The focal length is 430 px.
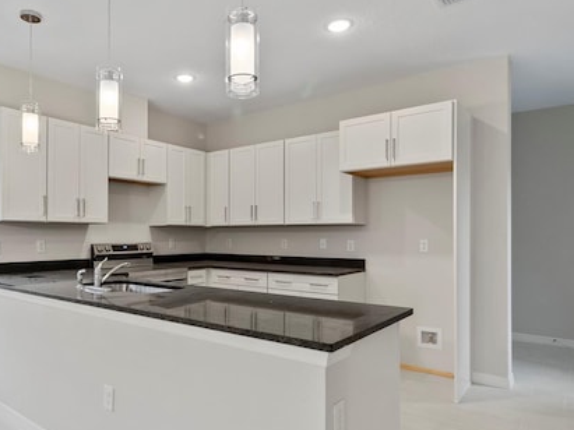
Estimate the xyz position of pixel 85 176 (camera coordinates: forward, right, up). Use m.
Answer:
(3.72, -1.82, 0.35)

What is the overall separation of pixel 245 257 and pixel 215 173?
3.48 feet

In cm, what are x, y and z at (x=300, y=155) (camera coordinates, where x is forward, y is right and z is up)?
(447, 11, 59)

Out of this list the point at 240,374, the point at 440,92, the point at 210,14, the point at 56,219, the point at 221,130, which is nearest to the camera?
the point at 240,374

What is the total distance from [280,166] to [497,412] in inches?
111

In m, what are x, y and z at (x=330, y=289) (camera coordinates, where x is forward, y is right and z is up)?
(3.90, 0.36, -0.67)

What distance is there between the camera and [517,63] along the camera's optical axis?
3997 millimetres

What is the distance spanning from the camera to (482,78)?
12.9ft

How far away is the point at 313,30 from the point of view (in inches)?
126

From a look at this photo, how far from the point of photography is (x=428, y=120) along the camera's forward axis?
367cm

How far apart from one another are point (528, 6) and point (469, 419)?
8.79 feet

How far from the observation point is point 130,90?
4.23 metres

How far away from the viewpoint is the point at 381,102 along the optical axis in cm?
439

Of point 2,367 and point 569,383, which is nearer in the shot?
point 2,367

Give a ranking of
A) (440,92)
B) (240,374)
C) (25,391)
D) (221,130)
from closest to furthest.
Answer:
(240,374), (25,391), (440,92), (221,130)

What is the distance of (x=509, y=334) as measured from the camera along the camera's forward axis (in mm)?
3732

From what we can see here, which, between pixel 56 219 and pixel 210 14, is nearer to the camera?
pixel 210 14

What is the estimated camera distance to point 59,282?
2708 millimetres

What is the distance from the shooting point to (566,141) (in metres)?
5.26

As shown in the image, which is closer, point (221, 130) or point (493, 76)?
point (493, 76)

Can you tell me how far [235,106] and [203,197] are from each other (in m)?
1.10

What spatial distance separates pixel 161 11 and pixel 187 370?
2.29 meters

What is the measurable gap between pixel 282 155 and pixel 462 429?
2889mm
